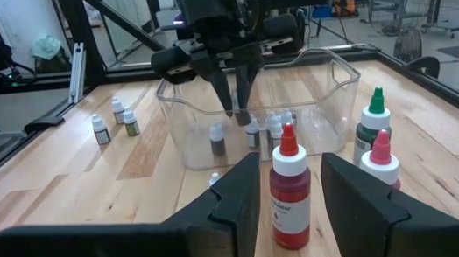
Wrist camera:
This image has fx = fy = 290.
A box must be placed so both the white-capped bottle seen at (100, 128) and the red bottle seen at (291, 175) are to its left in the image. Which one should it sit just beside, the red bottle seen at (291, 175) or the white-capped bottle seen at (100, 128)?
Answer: The red bottle
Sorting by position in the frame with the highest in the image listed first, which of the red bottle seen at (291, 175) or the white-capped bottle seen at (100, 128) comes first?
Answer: The white-capped bottle
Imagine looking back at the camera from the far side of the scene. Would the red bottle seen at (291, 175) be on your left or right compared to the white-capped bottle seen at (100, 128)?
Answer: Left
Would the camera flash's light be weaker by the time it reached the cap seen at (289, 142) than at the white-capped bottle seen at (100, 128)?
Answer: No
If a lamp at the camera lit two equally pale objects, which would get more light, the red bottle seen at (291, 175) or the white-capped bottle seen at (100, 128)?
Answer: The red bottle
